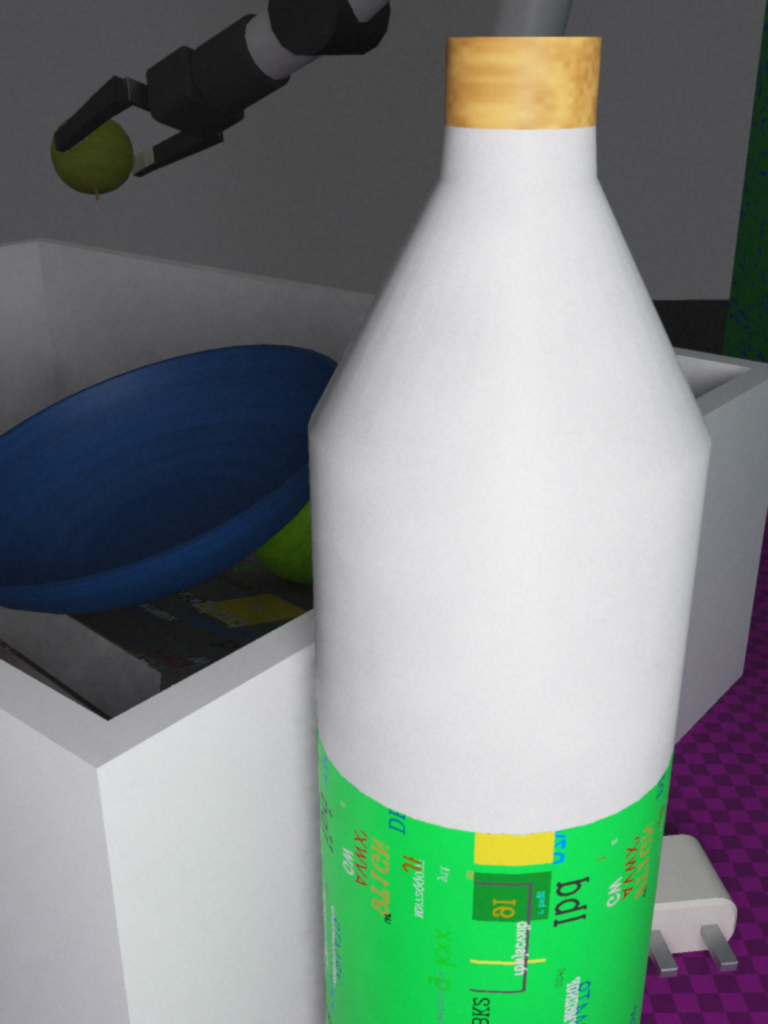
* **camera range to point (388, 653) (millimeters):** 224
* **camera depth of the bowl at (156, 477) (millimeters):** 507
* **the bottle at (502, 579) z distance from camera (millimeters):** 208
* **depth reading for point (487, 702) (millimeters):** 219
* **point (305, 537) camera distance (millimeters):** 475
* **distant one of point (591, 554), point (160, 605):** point (160, 605)
